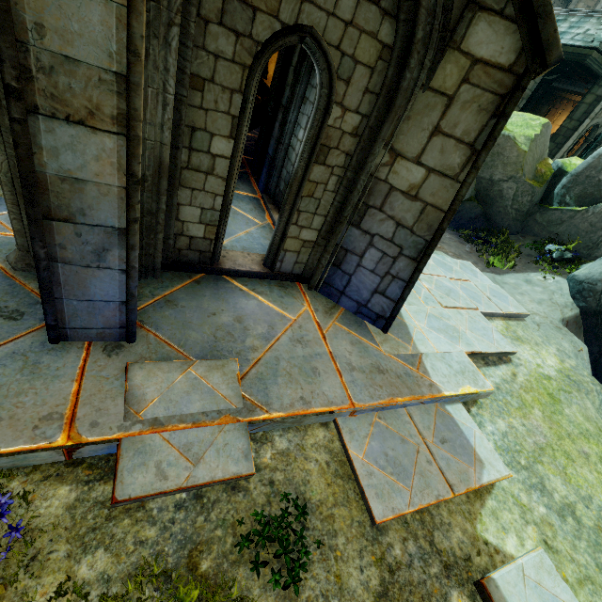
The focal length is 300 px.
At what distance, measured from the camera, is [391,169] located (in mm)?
3770

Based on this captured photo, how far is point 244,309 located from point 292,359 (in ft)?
3.21

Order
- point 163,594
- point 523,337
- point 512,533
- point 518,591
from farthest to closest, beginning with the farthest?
point 523,337
point 512,533
point 518,591
point 163,594

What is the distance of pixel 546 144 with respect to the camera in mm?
11555

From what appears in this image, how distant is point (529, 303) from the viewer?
8.52 metres

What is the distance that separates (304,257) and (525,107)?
3184 cm

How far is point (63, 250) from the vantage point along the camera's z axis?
2443 millimetres

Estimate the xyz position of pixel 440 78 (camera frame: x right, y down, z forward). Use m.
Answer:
(1.47, -2.35, 3.18)

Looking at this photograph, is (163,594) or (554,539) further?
(554,539)

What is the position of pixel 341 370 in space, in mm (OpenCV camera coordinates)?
(534, 902, 3928)

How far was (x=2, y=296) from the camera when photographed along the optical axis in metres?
3.06

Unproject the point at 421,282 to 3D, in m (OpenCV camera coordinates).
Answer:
(2.73, -0.41, 6.80)

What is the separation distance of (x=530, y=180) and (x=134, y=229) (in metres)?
13.4

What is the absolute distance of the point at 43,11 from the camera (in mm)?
1678

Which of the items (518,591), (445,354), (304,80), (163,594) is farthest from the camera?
(304,80)

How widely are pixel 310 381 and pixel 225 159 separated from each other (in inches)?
109

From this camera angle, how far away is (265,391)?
3295mm

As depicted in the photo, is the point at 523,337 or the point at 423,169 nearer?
the point at 423,169

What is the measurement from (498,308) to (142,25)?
8.22 meters

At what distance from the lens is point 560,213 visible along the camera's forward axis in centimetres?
1013

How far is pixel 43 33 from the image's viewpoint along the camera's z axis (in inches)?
67.9

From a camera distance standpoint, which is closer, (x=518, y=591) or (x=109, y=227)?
(x=109, y=227)

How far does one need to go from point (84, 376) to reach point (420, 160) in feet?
13.9
